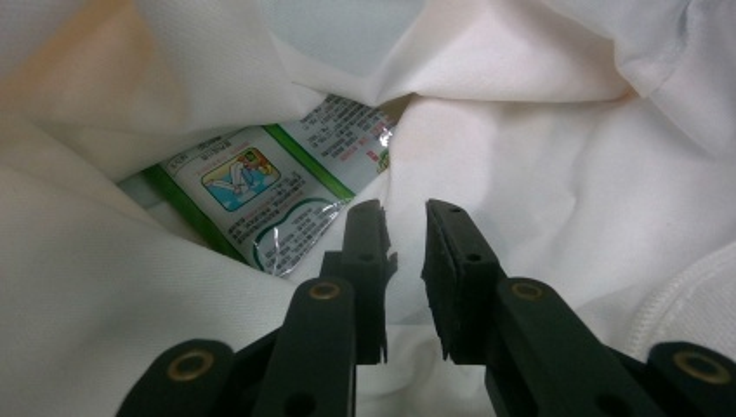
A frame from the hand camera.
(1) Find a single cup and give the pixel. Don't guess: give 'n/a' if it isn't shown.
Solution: n/a
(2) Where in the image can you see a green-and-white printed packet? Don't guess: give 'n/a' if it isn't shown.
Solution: column 269, row 186
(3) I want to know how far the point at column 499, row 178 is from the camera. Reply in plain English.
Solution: From the lens, the point at column 499, row 178 is about 0.175 meters away.
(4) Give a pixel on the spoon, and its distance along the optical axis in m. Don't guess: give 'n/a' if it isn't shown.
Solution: n/a
